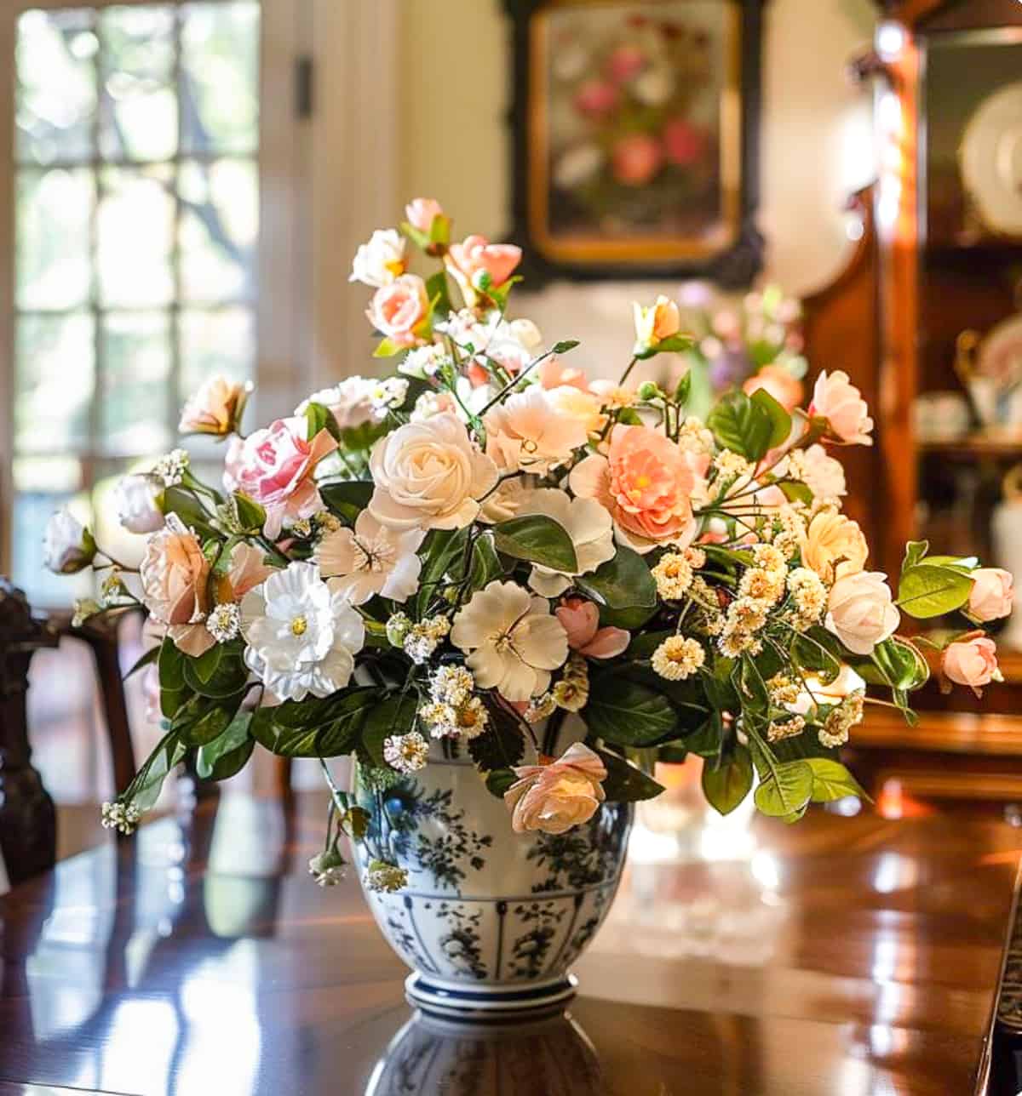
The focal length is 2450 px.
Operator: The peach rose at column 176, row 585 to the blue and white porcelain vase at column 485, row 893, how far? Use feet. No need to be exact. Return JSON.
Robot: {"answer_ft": 1}
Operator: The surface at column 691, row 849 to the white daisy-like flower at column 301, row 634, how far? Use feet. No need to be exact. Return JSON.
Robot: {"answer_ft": 3}
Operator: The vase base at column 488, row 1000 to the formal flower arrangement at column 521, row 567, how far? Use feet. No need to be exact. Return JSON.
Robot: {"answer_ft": 1}
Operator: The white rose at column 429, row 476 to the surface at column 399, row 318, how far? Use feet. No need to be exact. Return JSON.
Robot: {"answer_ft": 1}
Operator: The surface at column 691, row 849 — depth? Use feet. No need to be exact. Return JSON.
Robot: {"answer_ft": 7}
